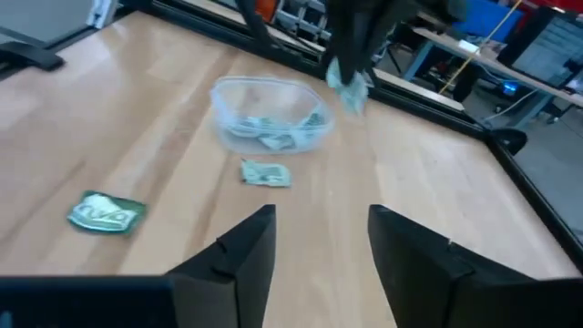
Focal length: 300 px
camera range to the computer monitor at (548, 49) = 1.896 m
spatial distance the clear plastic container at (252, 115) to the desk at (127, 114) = 0.145 m
